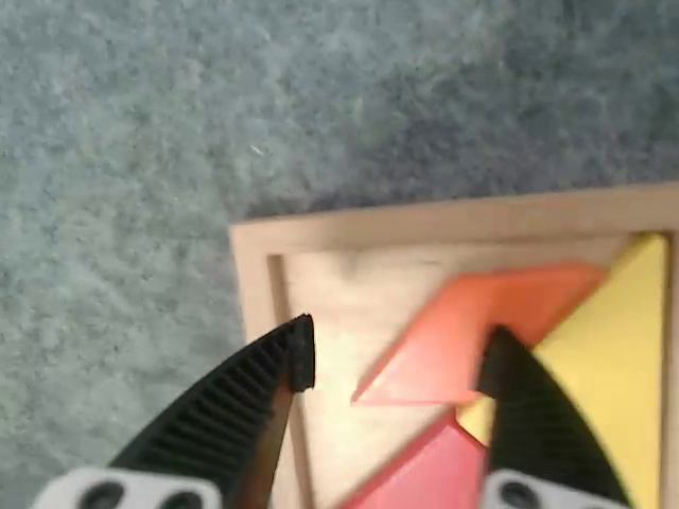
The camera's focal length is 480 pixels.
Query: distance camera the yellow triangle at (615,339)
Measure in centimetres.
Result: 13 cm
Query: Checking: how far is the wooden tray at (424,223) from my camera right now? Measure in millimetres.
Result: 139 mm
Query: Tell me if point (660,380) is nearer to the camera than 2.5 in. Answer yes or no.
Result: No
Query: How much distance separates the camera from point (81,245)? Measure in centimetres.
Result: 19 cm
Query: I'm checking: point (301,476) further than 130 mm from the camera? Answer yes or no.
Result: Yes
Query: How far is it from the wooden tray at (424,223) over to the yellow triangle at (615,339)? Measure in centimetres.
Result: 6 cm
